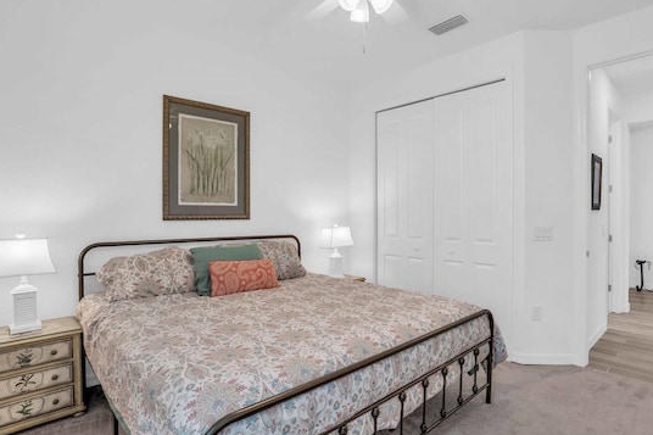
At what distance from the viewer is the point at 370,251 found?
14.9 feet

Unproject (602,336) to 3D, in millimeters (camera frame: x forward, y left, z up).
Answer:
(3744, -2860, -1236)

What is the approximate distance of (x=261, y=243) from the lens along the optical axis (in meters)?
3.52

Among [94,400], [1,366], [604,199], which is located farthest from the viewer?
[604,199]

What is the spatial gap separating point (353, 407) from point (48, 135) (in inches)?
108

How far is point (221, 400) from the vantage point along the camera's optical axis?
1242mm

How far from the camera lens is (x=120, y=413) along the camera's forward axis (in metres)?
1.74

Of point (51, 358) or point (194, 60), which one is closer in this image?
point (51, 358)

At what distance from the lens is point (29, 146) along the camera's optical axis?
2676 millimetres

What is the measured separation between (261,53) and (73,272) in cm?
248

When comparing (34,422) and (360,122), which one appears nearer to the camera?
(34,422)

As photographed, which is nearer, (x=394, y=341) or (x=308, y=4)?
(x=394, y=341)

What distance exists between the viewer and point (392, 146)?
169 inches

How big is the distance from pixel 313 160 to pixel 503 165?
205 centimetres

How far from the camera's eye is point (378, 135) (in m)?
4.50

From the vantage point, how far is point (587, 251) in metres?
3.14

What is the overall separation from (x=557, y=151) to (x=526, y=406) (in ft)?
6.72

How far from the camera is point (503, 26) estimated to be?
10.1ft

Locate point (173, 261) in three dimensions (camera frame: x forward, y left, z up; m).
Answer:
(2.89, 1.15, -0.33)

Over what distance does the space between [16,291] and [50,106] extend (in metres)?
1.29

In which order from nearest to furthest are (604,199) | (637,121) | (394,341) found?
1. (394,341)
2. (604,199)
3. (637,121)

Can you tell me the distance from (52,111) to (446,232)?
342 cm

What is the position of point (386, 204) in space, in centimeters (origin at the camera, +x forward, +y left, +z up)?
(441, -72, 16)
